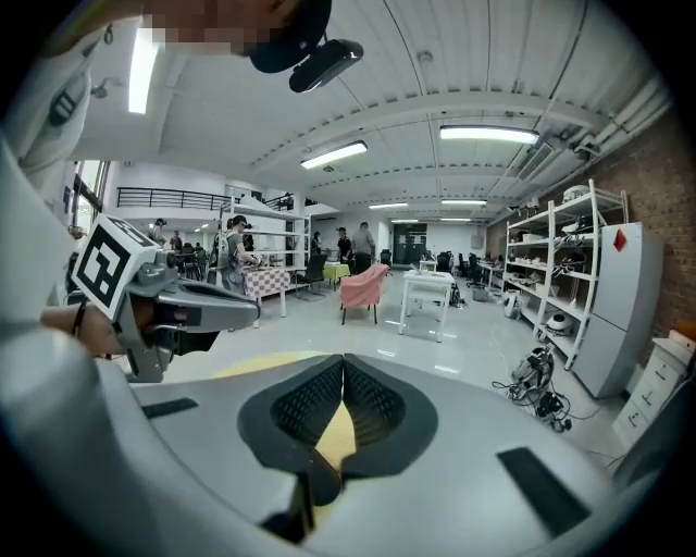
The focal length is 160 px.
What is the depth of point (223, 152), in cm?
216.6
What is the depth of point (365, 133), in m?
2.01
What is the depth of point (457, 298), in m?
3.09
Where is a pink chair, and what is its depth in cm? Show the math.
Location: (363, 287)
Endpoints: (339, 288), (379, 297)
Size in the image = √((379 - 339)² + (297 - 288)²) = 41 px
Actual size ≈ 60.3 cm
Depth = focal length × actual size / size in the image = 160 × 60.3 / 41 = 235.3 cm
